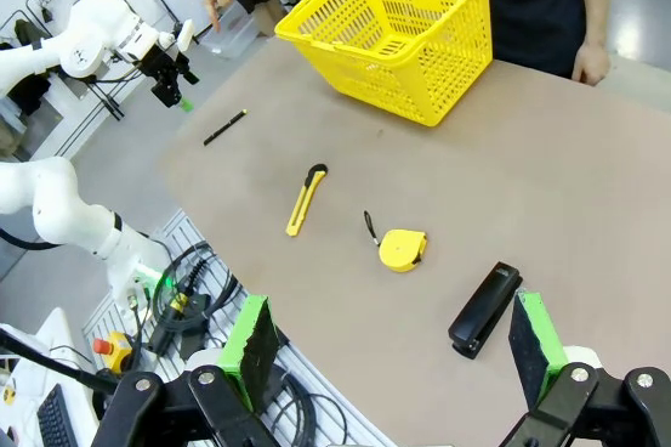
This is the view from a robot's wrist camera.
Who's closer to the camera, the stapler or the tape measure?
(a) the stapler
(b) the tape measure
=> (a) the stapler
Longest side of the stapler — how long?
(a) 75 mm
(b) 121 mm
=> (b) 121 mm
